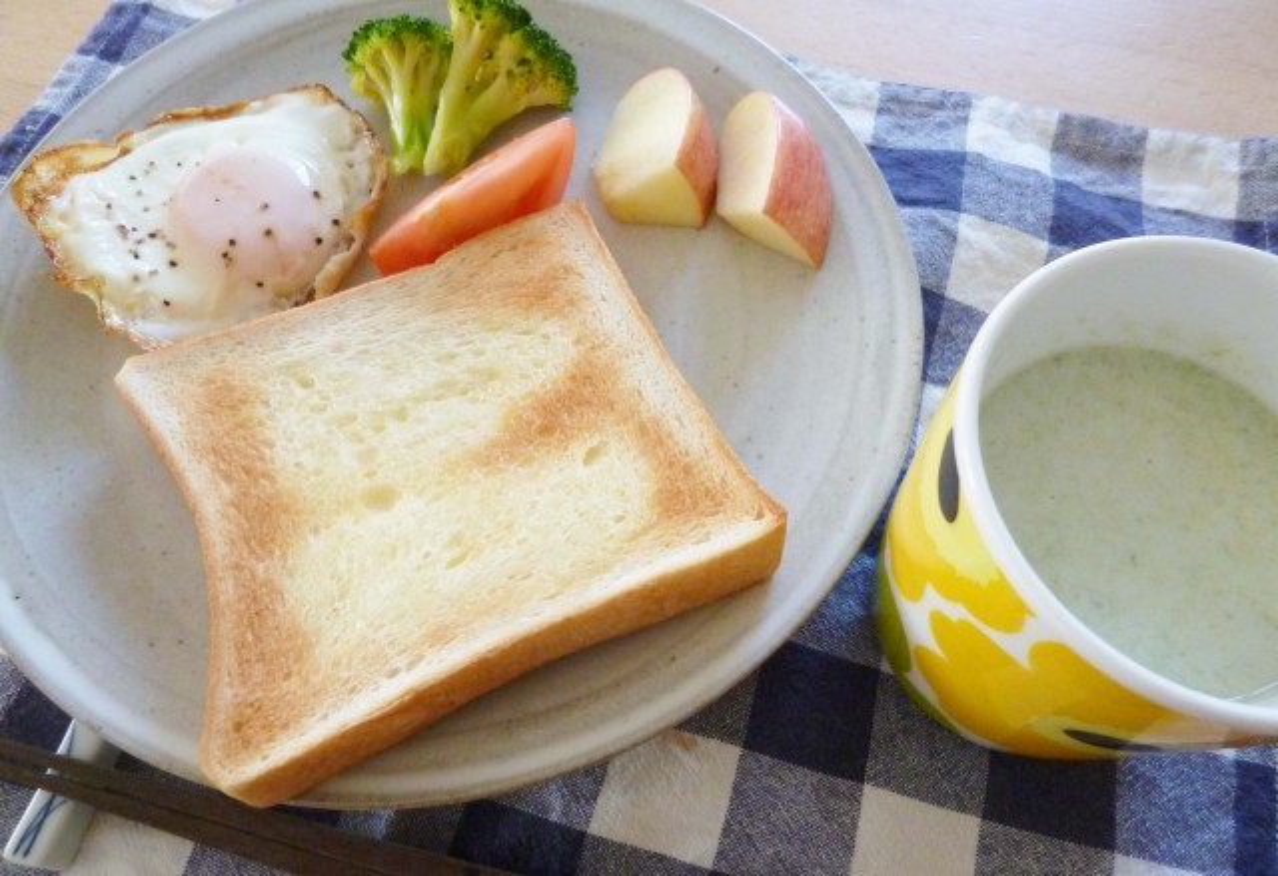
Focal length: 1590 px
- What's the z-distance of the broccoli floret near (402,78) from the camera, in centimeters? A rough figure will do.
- 40 cm
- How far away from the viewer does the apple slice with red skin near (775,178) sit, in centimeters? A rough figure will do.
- 37 cm
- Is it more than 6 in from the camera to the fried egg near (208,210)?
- yes
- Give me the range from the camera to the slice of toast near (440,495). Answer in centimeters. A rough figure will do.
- 35 cm
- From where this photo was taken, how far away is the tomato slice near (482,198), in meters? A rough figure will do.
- 0.38 m
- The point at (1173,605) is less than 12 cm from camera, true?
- no
